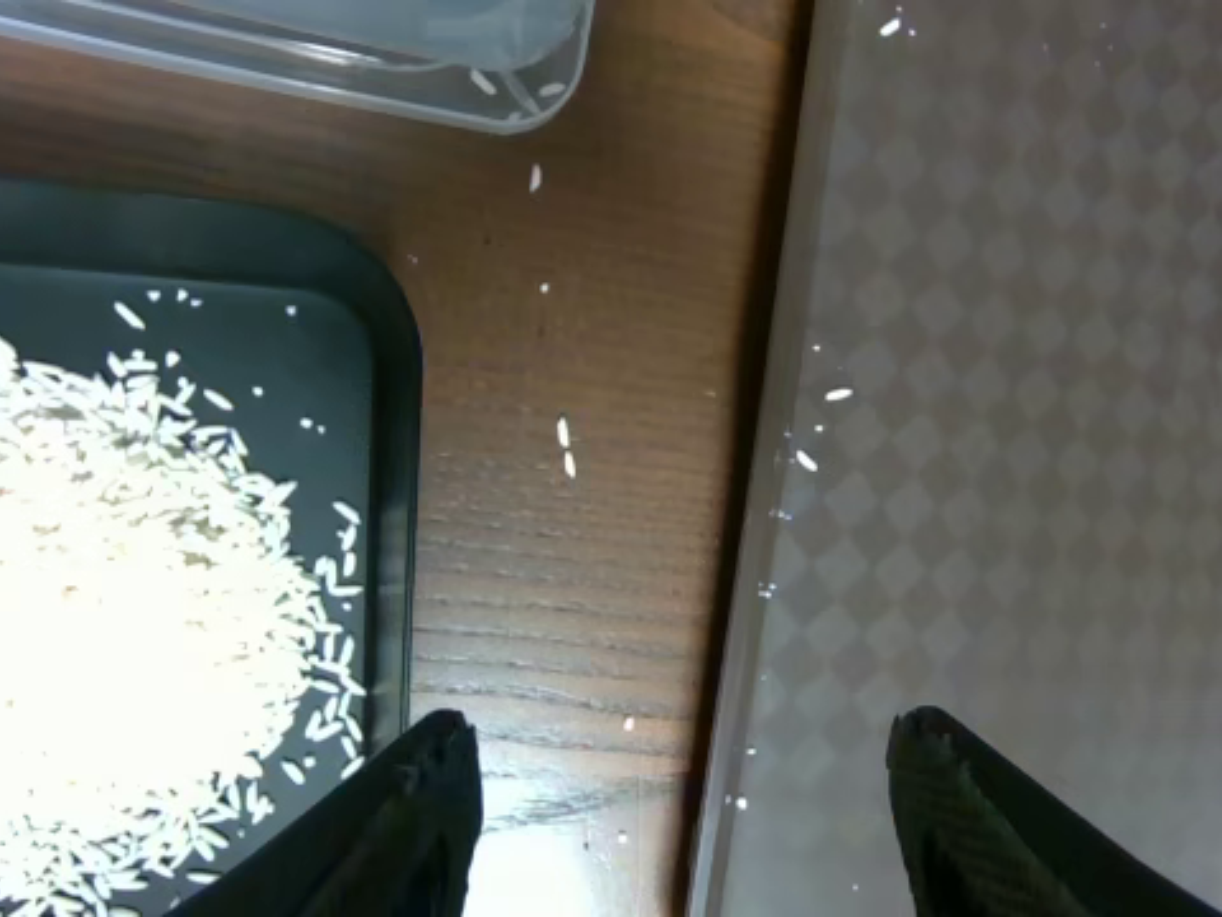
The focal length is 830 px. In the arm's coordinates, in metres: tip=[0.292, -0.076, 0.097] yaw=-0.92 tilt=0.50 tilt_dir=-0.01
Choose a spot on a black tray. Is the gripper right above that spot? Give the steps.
Black tray: pixel (14, 253)
Spot straight below the gripper: (530, 569)
Gap right in the image ≈ -0.101 m
Gap up in the image ≈ 0.068 m
Image right, in the arm's axes = (cos(yaw), sin(yaw)) = (cos(-0.92), sin(-0.92)) = (0.606, -0.796)
Image up, in the arm's axes = (-sin(yaw), cos(yaw)) = (0.796, 0.606)
Move = gap right × image right + gap up × image up = -0.101 × (0.606, -0.796) + 0.068 × (0.796, 0.606) = (-0.007, 0.122) m
Goal = tip + move = (0.292, -0.076) + (-0.007, 0.122) = (0.285, 0.046) m
Length of the move = √((-0.007)² + 0.122²) = 0.122 m
Lined up (within 0.02 m)? 0.122 ≥ 0.02, so no
